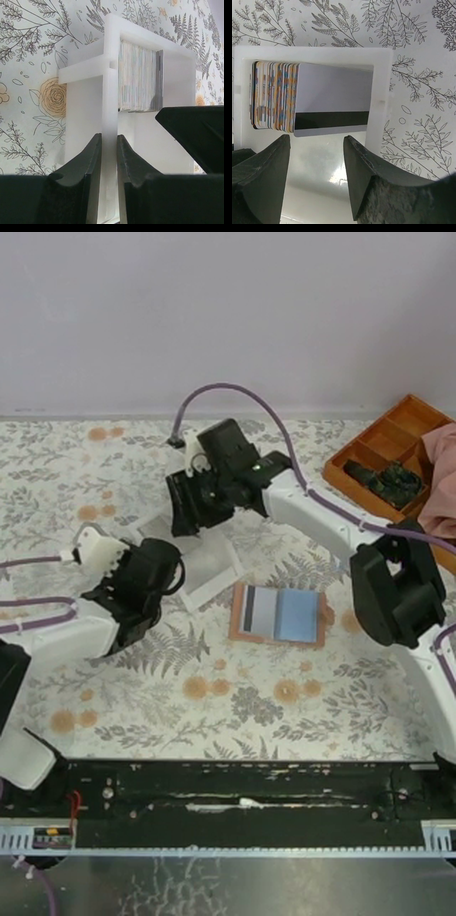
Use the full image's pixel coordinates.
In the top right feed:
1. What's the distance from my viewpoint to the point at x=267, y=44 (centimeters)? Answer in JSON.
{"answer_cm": 22.9}
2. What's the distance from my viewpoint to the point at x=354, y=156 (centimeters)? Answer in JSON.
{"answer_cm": 10.8}
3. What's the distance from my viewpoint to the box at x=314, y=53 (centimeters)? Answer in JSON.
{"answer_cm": 13.6}
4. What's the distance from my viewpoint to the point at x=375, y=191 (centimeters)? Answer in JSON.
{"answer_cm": 6.9}
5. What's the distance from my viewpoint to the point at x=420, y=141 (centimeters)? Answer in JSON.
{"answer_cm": 20.3}
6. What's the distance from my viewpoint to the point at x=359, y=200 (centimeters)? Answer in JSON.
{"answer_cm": 9.4}
